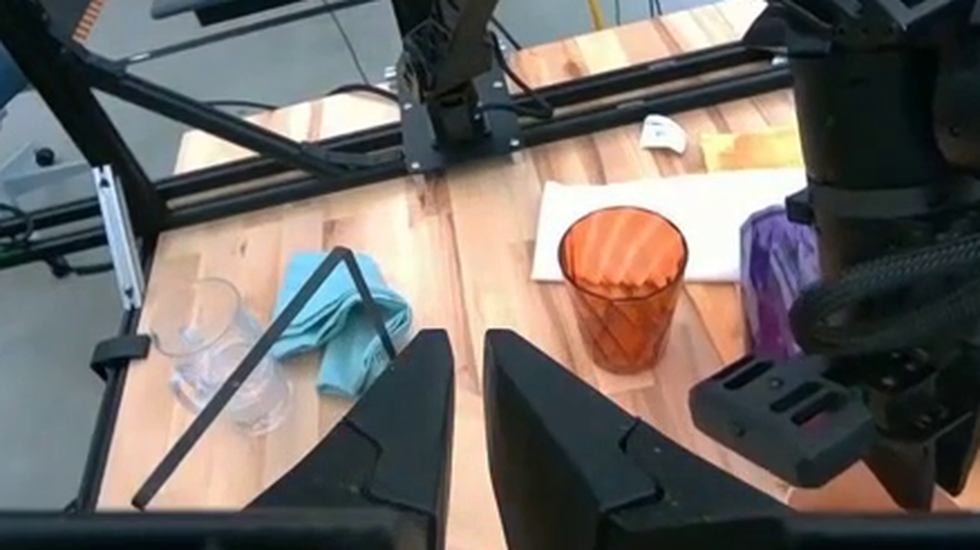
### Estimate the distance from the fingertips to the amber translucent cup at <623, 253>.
Estimated at 44.3 centimetres.

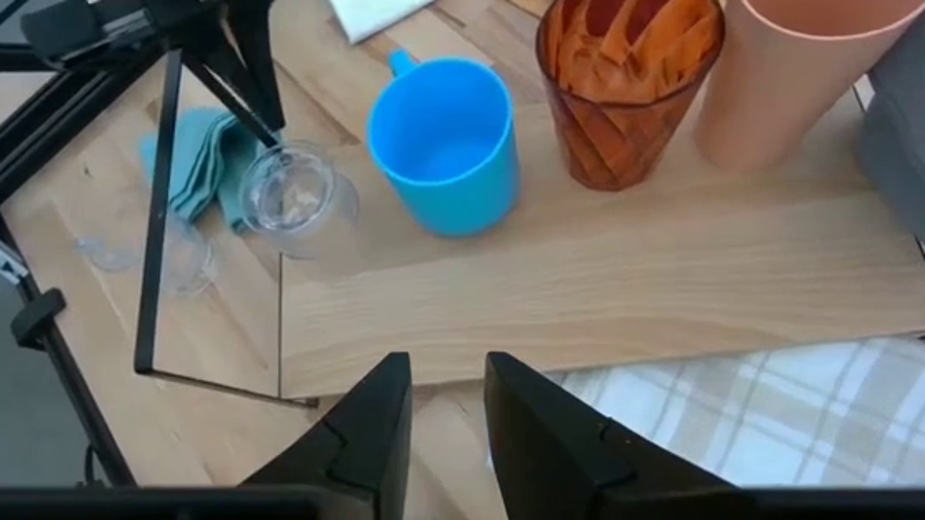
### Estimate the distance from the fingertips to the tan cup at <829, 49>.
Estimated at 24.4 centimetres.

